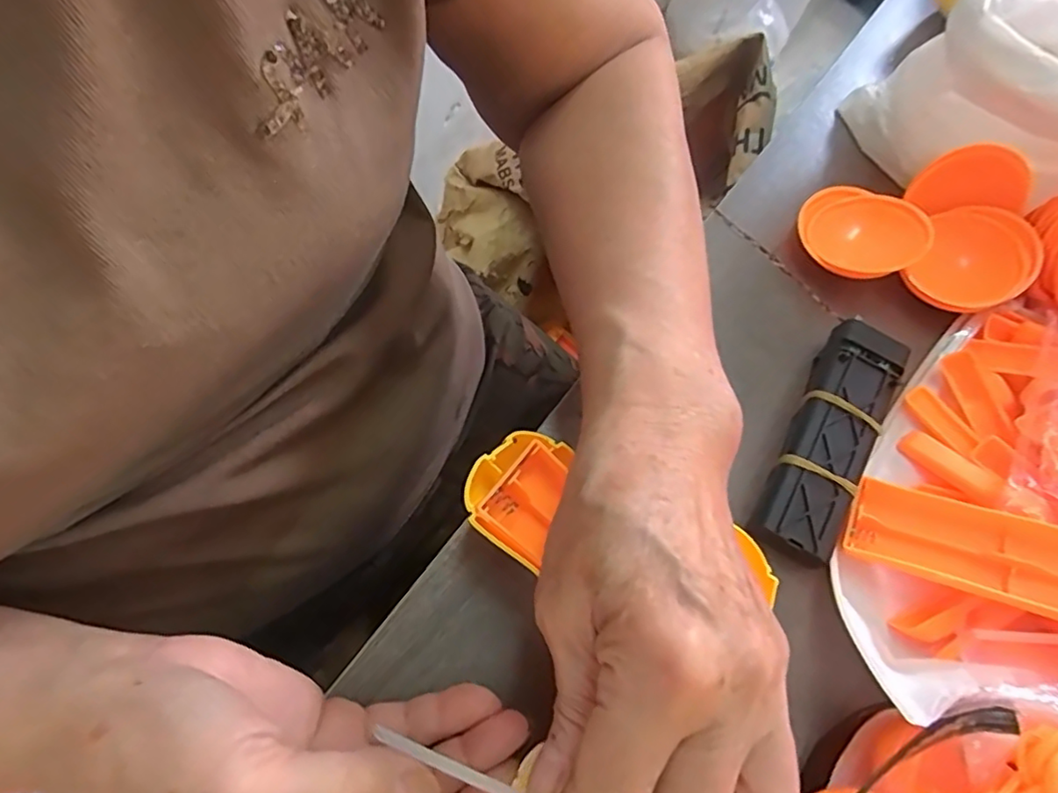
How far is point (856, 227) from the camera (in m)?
0.29
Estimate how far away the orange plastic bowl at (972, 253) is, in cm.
29.6
